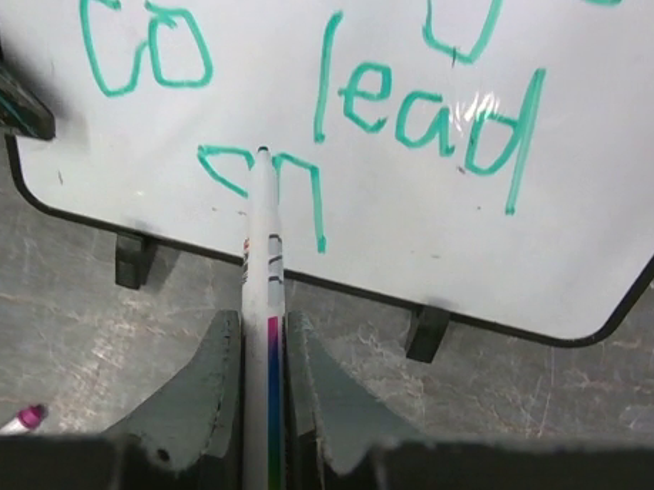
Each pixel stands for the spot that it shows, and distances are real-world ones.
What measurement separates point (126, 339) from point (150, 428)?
26.0 centimetres

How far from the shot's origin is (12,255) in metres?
0.325

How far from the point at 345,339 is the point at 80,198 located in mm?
153

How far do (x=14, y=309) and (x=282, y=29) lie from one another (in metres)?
0.212

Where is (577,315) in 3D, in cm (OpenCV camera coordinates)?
(11.4, 3.2, 29.1)

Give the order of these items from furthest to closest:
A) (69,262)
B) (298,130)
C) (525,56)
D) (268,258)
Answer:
(69,262) → (298,130) → (525,56) → (268,258)

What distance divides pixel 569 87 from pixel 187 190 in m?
0.165

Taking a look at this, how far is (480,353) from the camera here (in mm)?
324

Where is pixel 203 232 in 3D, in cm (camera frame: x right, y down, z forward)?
(-6.1, -0.6, 29.8)

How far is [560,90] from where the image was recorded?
227mm

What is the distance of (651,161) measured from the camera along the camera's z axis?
0.238 metres

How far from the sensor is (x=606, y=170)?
0.799 ft

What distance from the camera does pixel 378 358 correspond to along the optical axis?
32.2 centimetres

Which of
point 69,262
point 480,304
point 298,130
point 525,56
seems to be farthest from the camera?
point 69,262

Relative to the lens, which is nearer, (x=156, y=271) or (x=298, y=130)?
(x=298, y=130)

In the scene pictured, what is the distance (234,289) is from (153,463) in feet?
0.965

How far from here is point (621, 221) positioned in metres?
0.256

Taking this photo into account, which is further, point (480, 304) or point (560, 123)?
point (480, 304)

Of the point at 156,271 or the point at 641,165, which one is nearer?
the point at 641,165

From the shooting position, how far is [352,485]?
38 mm

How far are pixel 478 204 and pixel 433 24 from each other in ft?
0.256

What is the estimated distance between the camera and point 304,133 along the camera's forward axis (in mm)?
256

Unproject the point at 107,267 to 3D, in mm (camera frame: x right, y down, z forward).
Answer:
(-120, 12, 326)
